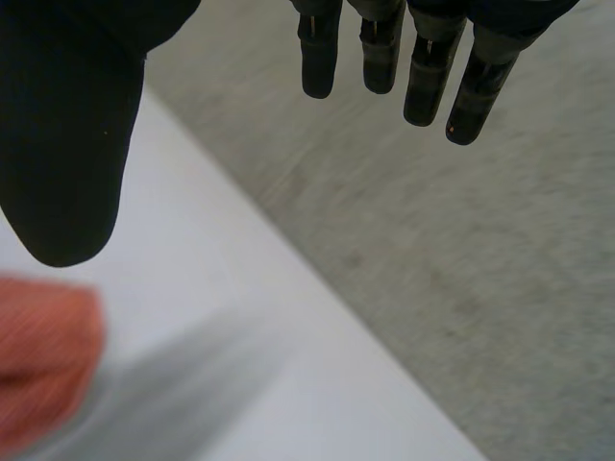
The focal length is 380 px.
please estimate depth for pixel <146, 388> 370 millimetres
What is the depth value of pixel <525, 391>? 604 millimetres
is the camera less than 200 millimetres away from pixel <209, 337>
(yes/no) no
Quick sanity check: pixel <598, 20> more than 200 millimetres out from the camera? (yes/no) yes
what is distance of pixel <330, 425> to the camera 485 millimetres
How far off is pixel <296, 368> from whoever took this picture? 512 millimetres
